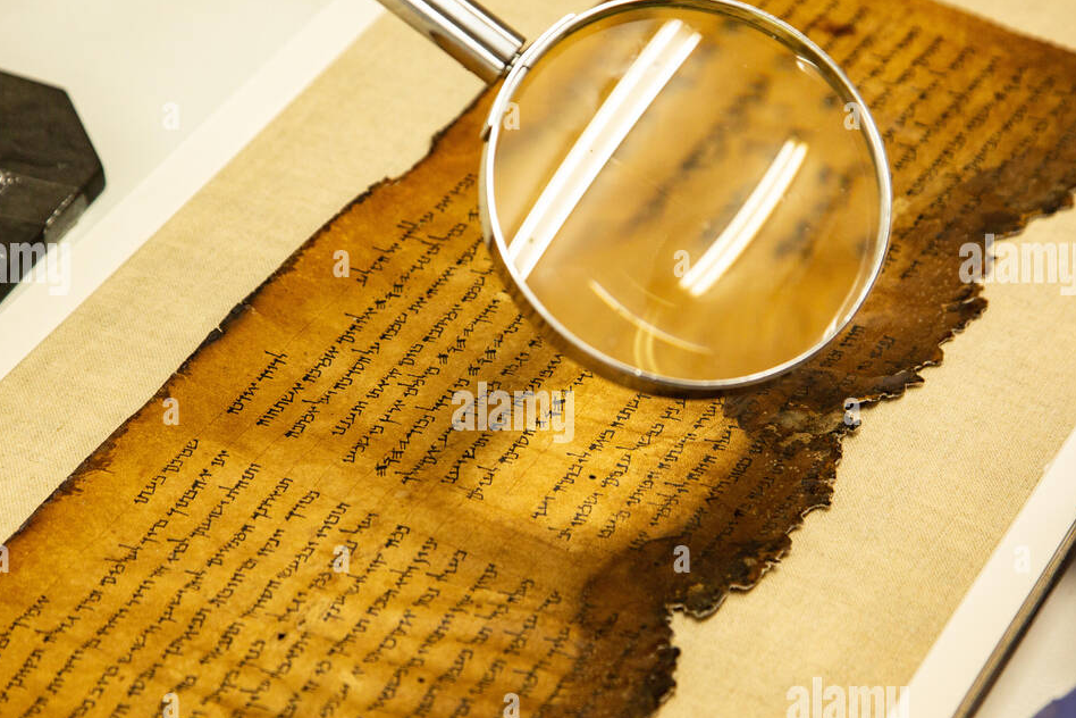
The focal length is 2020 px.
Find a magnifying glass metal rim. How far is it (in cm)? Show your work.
Pixel: (546, 314)
Edges: (513, 65), (850, 322)
Span in pixels = √((850 - 513)² + (322 - 65)²) = 424 px
True span ≈ 10.3 cm
Distance = focal length × true span / span in pixels = 2020 × 10.3 / 424 = 49.1 cm
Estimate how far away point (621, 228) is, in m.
0.511
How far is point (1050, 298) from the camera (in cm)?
64.0
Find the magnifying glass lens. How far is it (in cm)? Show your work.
Pixel: (688, 191)
Edges: (507, 102), (871, 282)
Span in pixels = √((871 - 507)² + (282 - 102)²) = 406 px
True span ≈ 10.3 cm
Distance = focal length × true span / span in pixels = 2020 × 10.3 / 406 = 51.2 cm
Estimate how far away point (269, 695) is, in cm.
55.0
